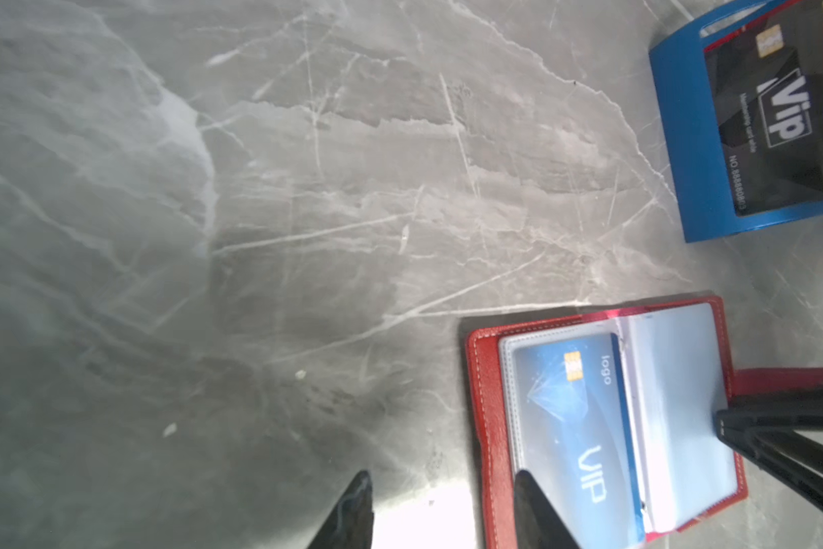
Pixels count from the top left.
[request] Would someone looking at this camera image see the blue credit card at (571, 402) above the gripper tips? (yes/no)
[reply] Yes.
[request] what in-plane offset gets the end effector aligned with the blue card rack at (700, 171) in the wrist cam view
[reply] Right 13.4 cm, then up 6.1 cm.
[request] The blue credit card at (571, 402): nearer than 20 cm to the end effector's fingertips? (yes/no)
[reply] Yes.
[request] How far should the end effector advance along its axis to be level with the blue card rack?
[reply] 12.8 cm.
